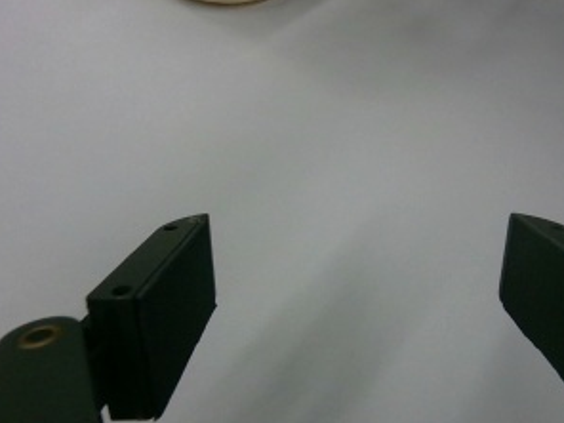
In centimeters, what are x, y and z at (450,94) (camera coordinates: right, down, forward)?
(10.1, -7.0, 23.6)

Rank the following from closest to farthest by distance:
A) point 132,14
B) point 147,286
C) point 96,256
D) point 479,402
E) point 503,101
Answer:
point 147,286 < point 479,402 < point 96,256 < point 503,101 < point 132,14

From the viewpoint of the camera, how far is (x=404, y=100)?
0.231 m

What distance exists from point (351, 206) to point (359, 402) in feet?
0.275

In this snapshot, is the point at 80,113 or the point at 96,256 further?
the point at 80,113

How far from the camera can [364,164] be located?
20.4 centimetres

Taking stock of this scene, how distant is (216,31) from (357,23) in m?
0.093

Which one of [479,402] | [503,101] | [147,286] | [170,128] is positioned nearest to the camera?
[147,286]

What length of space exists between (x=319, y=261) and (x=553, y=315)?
101mm

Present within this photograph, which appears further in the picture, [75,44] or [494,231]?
[75,44]

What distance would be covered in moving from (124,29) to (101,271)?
0.163 meters

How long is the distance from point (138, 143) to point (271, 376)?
0.127m

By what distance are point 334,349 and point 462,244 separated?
0.076 meters

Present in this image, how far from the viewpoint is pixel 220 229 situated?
18.1cm

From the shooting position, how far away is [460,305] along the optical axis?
16.3 centimetres

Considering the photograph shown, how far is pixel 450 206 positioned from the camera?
191 millimetres

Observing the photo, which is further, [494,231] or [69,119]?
[69,119]

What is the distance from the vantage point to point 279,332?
0.156m

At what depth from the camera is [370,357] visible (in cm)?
15.1

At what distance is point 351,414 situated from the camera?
140mm

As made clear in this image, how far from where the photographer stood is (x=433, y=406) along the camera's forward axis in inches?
5.57

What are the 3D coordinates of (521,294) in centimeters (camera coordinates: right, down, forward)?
(5.6, 1.9, 9.1)

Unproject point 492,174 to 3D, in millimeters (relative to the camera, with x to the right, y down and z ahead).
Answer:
(109, -19, 203)
